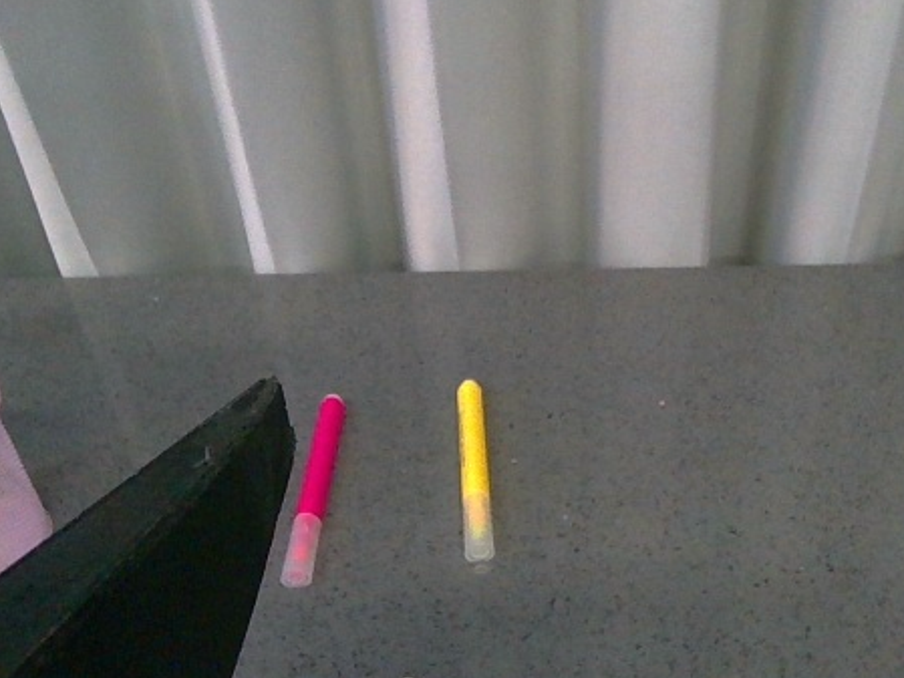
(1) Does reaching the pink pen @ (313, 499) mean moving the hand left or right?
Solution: left
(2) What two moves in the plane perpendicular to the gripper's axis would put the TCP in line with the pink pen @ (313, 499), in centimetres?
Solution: 13.5 to the left and 28.3 down
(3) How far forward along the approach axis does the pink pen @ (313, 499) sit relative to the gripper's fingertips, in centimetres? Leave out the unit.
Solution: 23.1
